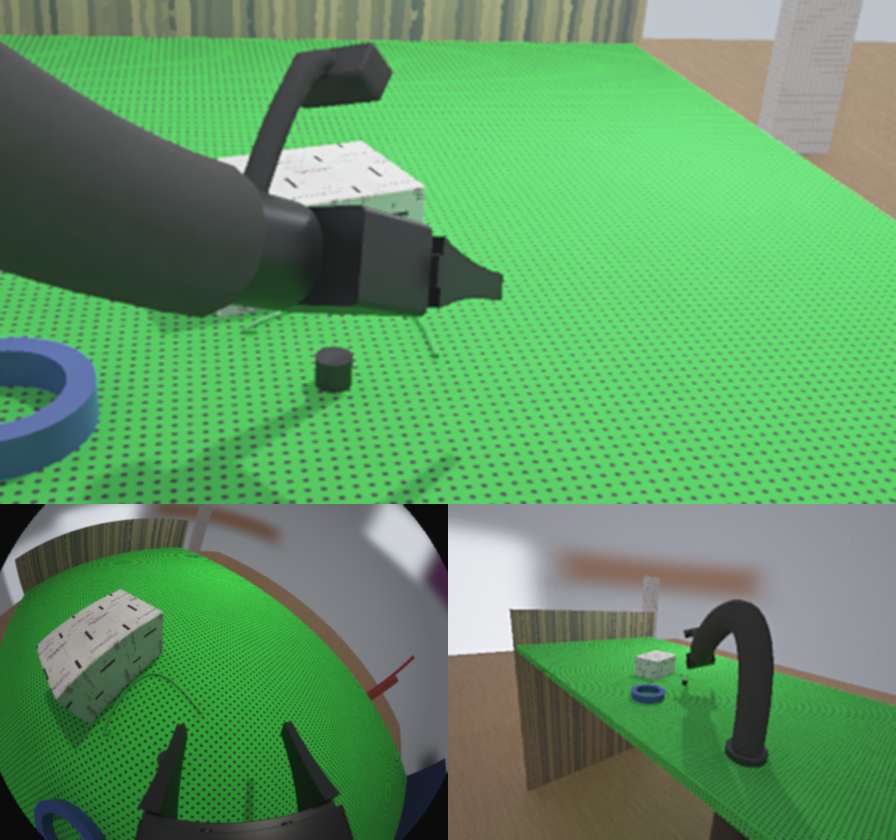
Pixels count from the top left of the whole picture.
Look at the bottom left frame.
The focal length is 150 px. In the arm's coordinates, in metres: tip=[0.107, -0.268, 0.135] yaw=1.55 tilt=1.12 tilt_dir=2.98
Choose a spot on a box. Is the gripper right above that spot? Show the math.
Box: pixel (100, 652)
Where the gripper would land if lowered straight down: (214, 743)
Gap right in the image ~ -0.130 m
Gap up in the image ~ 0.051 m
Image right, in the arm's axes = (cos(yaw), sin(yaw)) = (cos(1.55), sin(1.55)) = (0.021, 1.000)
Image up, in the arm's axes = (-sin(yaw), cos(yaw)) = (-1.000, 0.021)
Move = gap right * image right + gap up * image up = -0.130 * (0.021, 1.000) + 0.051 * (-1.000, 0.021) = (-0.054, -0.129) m
Target = tip + move = (0.107, -0.268) + (-0.054, -0.129) = (0.053, -0.397) m
Length of the move = sqrt((-0.054)**2 + (-0.129)**2) = 0.140 m
Lined up (within 0.02 m)? 0.140 >= 0.02, so no
